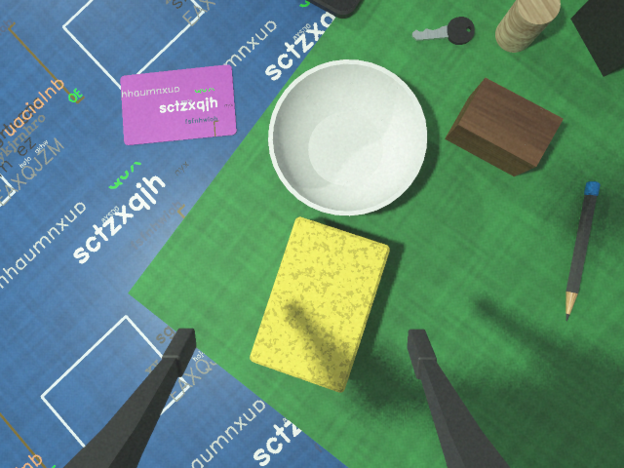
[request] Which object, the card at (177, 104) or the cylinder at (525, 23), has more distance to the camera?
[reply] The card.
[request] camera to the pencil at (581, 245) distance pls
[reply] 28.8 cm.
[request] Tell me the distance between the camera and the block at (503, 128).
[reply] 27.0 cm.
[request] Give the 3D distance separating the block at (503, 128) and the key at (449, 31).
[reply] 9.0 cm.
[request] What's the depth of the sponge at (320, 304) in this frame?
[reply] 26.8 cm.
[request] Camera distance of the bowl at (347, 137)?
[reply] 30.4 cm.
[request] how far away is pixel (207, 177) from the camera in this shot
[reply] 31.2 cm.
